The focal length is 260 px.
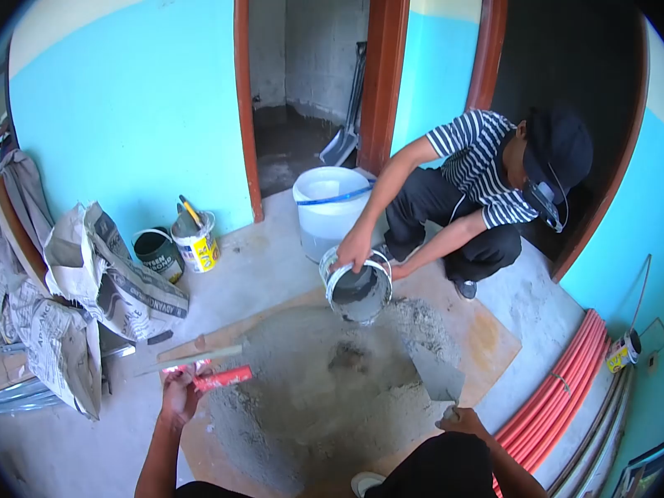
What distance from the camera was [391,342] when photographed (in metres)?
0.770

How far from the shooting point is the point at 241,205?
3.655 ft

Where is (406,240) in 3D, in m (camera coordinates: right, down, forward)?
(0.286, -0.032, 0.950)

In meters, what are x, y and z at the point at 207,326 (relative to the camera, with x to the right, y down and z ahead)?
(-0.434, 0.269, 0.782)

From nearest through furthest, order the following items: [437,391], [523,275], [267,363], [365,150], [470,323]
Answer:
[437,391], [267,363], [470,323], [523,275], [365,150]

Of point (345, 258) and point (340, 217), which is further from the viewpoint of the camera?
point (340, 217)

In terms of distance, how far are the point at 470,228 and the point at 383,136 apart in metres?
0.926

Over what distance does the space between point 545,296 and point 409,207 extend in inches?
36.10

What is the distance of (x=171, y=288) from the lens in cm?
77.8

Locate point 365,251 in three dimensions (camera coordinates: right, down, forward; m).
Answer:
(0.077, 0.006, 0.586)

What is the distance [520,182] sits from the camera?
1.462 ft

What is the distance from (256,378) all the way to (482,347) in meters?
0.773

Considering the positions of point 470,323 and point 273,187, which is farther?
point 273,187

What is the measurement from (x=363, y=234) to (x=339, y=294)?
266mm

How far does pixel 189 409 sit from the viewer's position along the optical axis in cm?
34.2

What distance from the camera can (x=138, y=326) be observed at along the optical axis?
63.3 centimetres

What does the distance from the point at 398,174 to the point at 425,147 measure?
11.3 centimetres

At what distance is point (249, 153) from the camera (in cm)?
96.5

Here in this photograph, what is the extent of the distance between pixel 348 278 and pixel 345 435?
0.502 meters

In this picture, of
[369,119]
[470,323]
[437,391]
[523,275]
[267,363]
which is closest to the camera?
[437,391]

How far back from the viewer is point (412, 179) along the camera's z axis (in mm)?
734

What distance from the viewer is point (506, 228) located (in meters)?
0.609

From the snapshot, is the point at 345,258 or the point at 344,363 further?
the point at 344,363
